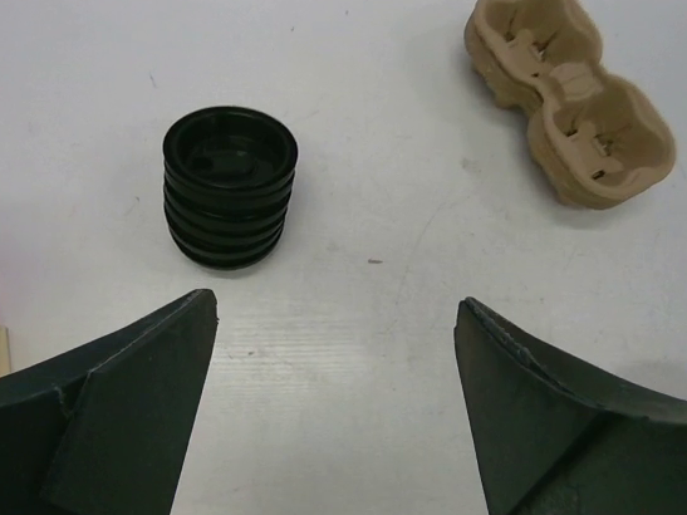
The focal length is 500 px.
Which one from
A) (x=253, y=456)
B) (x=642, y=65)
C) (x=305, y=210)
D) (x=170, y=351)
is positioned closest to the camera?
(x=170, y=351)

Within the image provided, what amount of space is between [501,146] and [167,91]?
30.8 cm

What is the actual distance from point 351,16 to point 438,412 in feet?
1.237

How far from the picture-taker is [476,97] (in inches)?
18.48

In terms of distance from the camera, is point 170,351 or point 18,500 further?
point 170,351

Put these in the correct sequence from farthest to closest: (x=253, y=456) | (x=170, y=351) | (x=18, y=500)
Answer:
(x=253, y=456)
(x=170, y=351)
(x=18, y=500)

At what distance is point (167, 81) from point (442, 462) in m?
0.396

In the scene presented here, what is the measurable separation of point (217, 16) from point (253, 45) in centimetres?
4.6

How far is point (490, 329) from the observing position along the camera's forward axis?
0.367 ft

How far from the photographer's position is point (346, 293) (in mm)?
402

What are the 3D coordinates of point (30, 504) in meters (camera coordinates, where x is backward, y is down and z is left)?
(-0.068, 0.034, 0.043)

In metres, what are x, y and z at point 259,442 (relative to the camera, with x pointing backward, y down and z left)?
(-0.363, 0.135, 0.061)

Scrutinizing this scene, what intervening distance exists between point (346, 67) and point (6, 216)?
1.038 feet

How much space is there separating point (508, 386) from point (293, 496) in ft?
0.994

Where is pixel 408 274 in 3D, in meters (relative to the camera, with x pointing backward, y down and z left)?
(-0.412, 0.014, -0.054)

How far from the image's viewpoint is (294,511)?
352 mm

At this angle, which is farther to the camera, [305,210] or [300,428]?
[305,210]

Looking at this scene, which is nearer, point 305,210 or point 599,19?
point 305,210

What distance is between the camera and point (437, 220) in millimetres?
428

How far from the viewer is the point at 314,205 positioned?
0.421 metres

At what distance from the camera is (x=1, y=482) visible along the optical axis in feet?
0.202

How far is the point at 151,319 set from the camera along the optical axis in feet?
0.385

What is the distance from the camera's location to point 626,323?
418 millimetres
